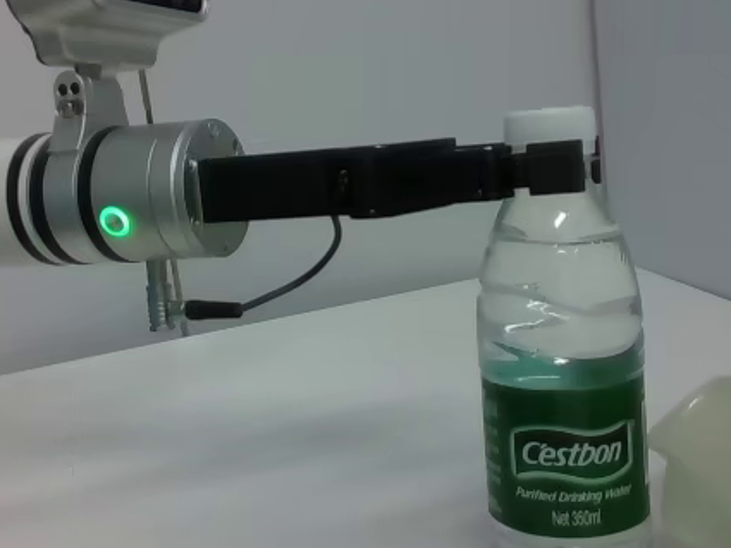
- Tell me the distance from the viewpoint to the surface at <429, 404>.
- 21.9 inches
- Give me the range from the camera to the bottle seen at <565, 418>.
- 13.6 inches
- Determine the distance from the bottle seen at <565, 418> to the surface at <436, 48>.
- 20.1 inches
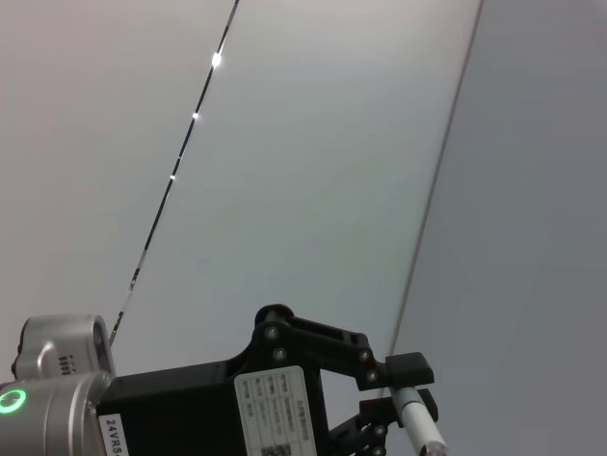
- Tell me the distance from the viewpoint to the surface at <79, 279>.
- 25.7 inches
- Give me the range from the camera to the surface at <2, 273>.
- 24.3 inches
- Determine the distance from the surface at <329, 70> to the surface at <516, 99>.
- 9.9 inches
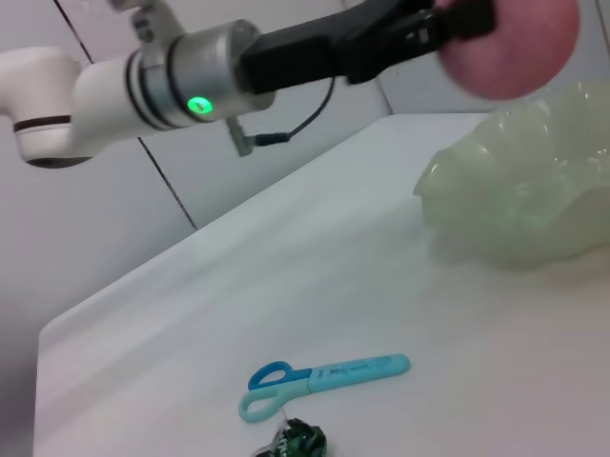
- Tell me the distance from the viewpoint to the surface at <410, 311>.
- 16.1 inches
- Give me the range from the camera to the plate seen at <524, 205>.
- 18.3 inches
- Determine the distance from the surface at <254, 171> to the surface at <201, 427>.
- 20.2 inches
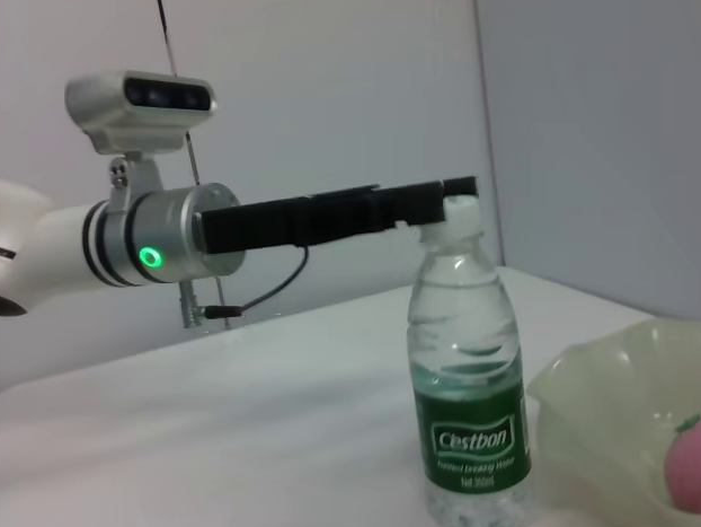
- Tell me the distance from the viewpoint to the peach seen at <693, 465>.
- 12.9 inches
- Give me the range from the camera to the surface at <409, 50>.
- 31.2 inches
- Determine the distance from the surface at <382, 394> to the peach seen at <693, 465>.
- 10.5 inches
